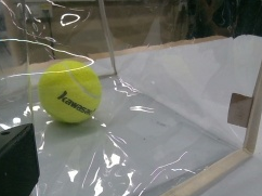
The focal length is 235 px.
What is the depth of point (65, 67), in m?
0.234
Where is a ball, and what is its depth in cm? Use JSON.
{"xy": [70, 92], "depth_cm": 23.3}
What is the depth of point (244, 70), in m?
0.204
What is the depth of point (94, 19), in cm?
33.4
